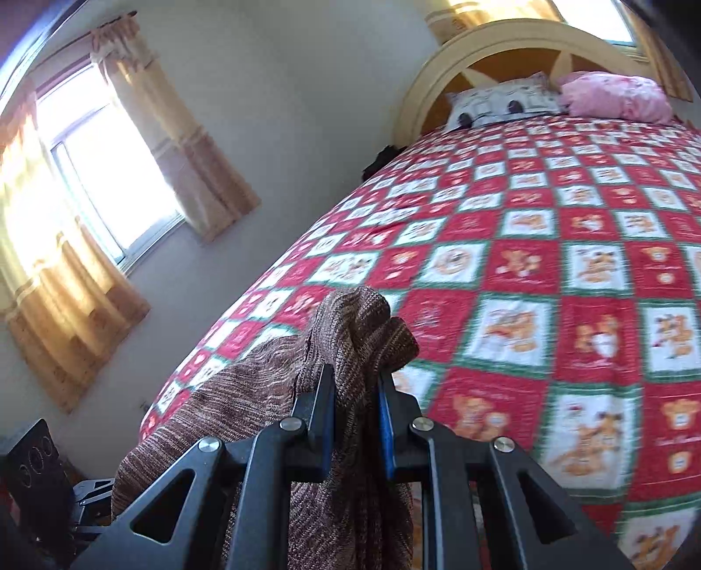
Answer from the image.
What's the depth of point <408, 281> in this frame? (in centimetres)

Around 34.3 cm.

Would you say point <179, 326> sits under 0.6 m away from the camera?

No

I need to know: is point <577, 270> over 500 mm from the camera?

No

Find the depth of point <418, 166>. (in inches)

That's 31.7 in.

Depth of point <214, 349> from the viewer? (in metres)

The camera is 0.490 m from point <214, 349>.

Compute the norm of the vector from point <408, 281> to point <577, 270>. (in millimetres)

Somewhere around 212 mm.

